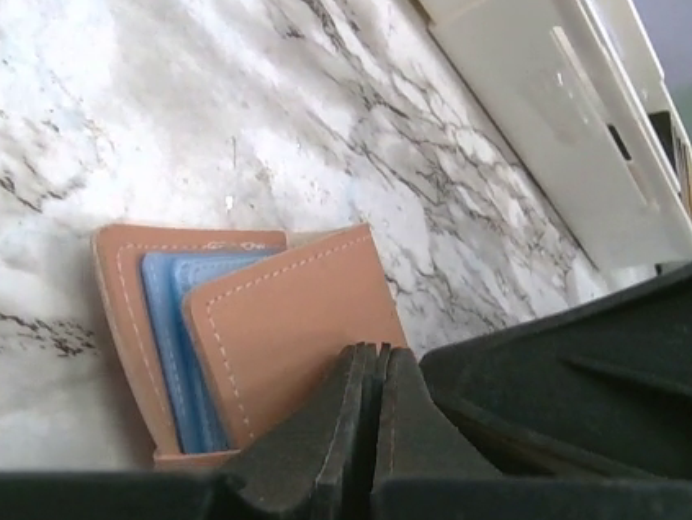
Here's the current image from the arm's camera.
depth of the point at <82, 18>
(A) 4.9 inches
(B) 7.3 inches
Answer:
A
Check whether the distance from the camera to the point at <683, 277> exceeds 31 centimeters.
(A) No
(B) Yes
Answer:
A
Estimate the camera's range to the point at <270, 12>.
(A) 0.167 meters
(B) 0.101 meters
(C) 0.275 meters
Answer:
A
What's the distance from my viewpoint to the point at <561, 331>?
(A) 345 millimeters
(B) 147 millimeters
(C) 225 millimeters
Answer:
B
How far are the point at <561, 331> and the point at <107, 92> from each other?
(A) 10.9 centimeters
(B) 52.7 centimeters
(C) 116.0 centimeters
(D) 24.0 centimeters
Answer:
A
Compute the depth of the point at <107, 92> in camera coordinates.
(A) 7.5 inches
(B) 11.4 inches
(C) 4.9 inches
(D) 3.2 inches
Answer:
C
